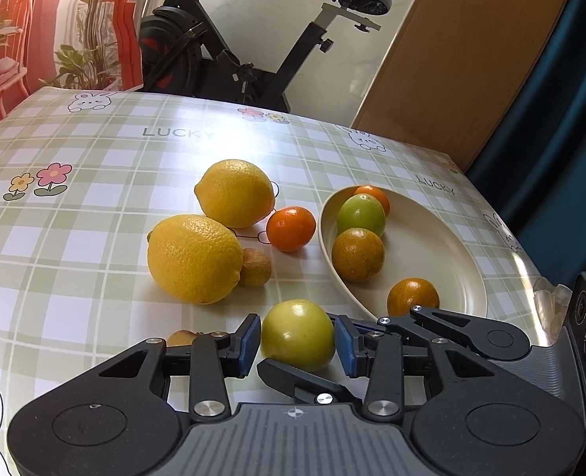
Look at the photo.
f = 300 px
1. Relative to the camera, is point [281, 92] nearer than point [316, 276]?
No.
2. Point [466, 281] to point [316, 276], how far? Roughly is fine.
Approx. 18 centimeters.
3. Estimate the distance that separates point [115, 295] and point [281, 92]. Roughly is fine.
Approx. 99 centimeters.
